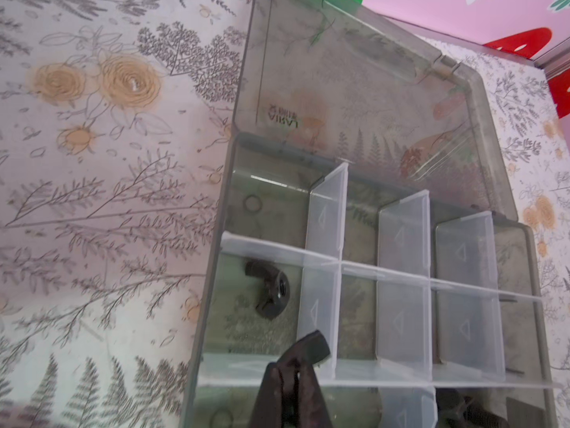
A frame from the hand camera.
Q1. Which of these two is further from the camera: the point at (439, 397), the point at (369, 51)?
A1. the point at (369, 51)

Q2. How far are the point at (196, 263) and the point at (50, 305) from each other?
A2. 0.083 meters

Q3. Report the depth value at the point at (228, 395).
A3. 0.176 meters

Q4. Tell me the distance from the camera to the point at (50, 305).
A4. 0.157 meters

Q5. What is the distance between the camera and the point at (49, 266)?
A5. 0.161 meters

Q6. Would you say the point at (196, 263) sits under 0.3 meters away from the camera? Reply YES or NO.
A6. YES

